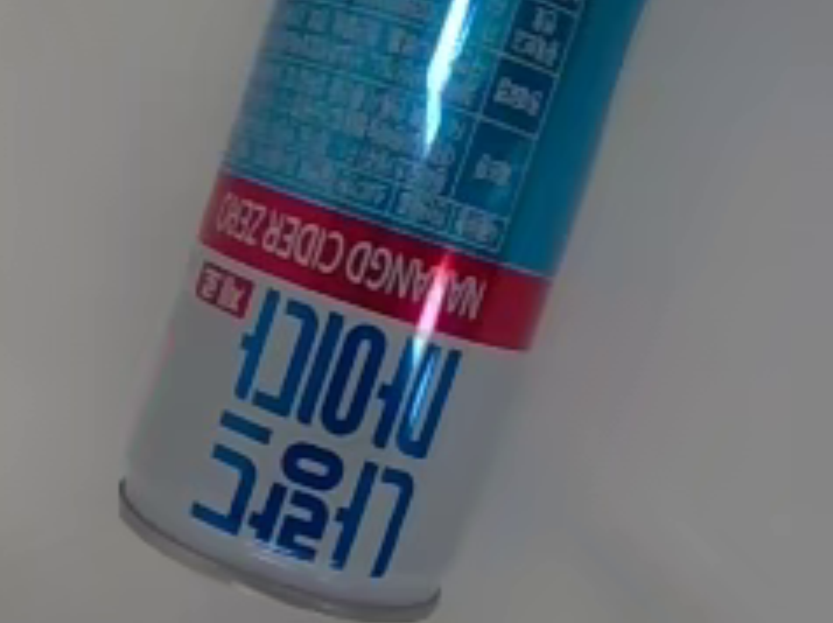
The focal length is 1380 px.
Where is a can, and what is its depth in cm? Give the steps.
Pixel: (407, 162)
Opposite edges: (255, 62), (587, 173)
Apparent size = √((587 − 255)² + (173 − 62)²) = 350 px
Physical size ≈ 4.9 cm
Depth = focal length × physical size / apparent size = 1380 × 4.9 / 350 = 19.3 cm
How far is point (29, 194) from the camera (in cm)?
26.2
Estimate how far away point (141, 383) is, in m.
0.25
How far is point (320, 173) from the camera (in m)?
0.18
